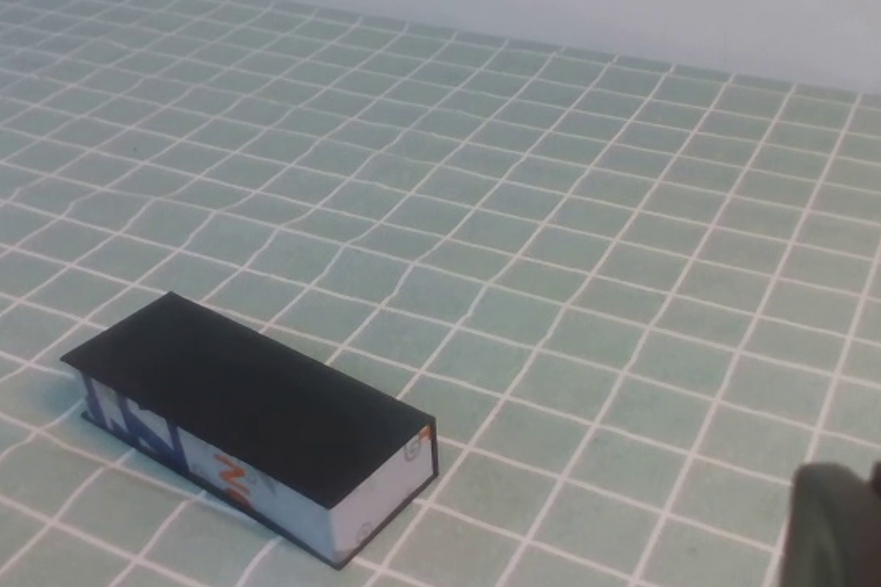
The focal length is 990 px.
The overall length of the case @ [250, 427] works out to 17.3 cm.
The breadth of the case @ [250, 427] is about 7.6 cm.
